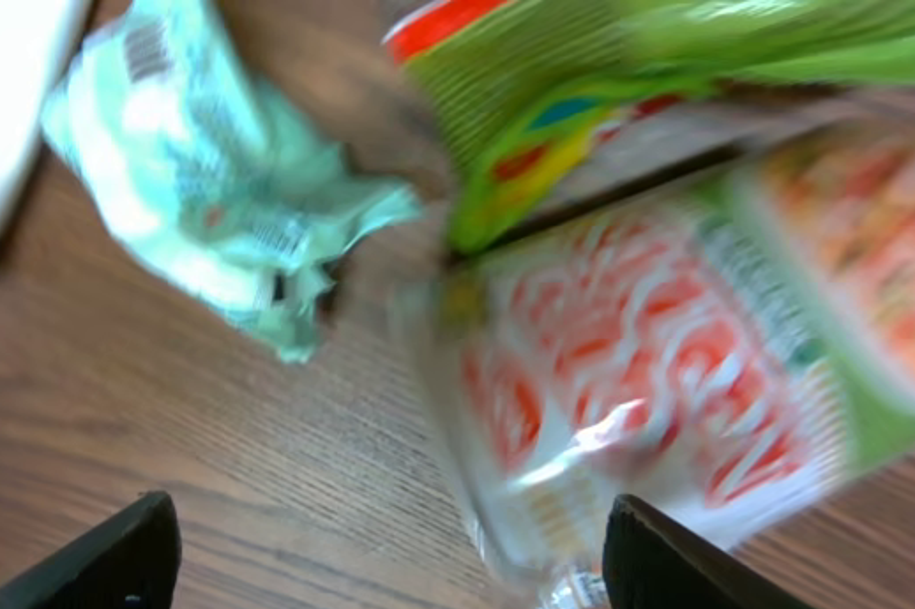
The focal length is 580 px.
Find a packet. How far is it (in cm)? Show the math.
Location: (235, 205)
Endpoints: (83, 48), (328, 275)
Span in the image = √((328 - 83)² + (275 - 48)²) = 334 px
Real span ≈ 9.5 cm
Depth = focal length · real span / span in the image = 580 · 9.5 / 334 = 16.5 cm
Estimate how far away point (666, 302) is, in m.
0.128
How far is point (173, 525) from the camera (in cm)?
9.5
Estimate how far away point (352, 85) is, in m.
0.179
